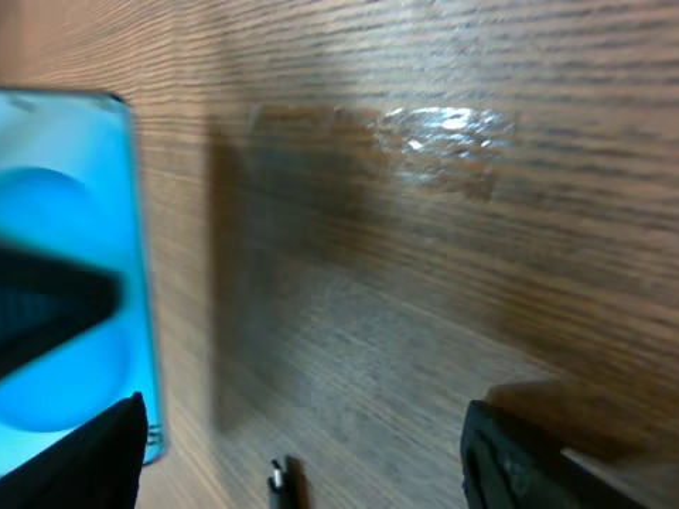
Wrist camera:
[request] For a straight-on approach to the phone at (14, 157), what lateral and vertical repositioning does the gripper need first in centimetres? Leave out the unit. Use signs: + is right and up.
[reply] -9, 4
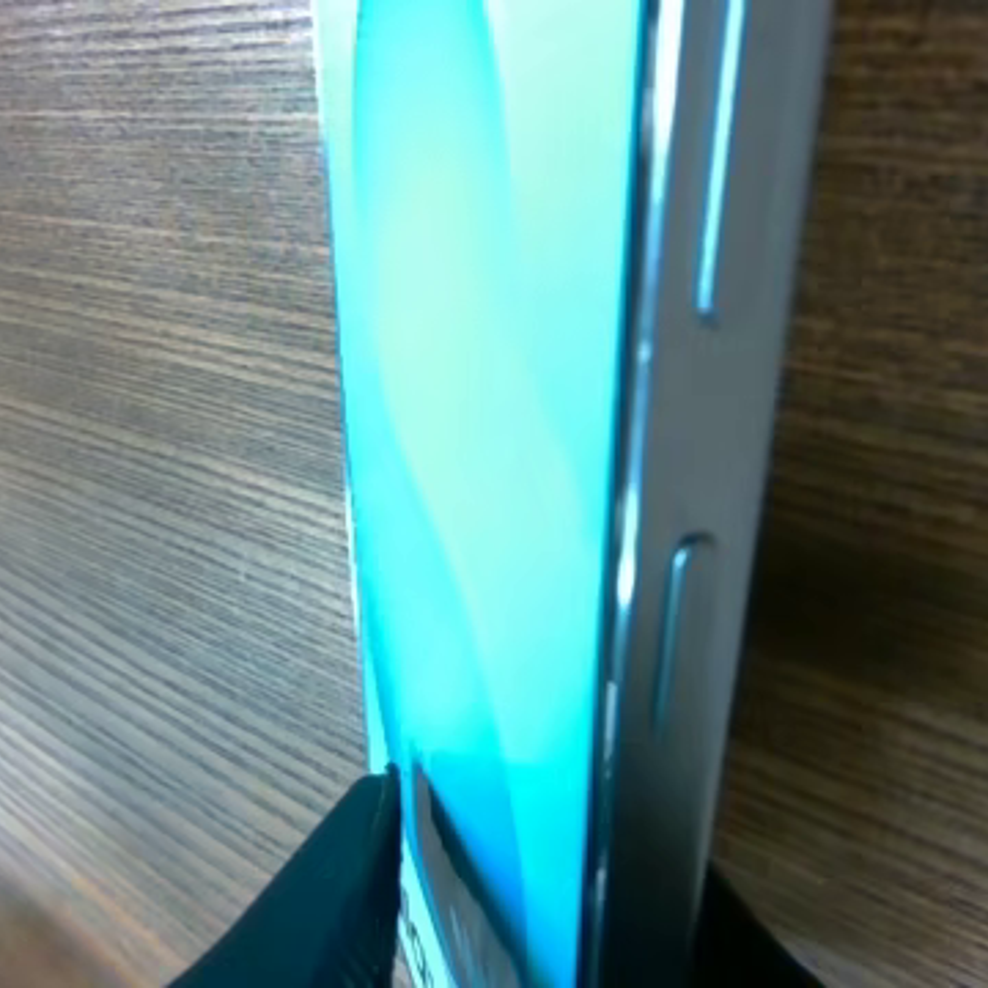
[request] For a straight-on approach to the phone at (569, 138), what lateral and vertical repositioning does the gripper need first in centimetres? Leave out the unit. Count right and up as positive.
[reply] 0, 7
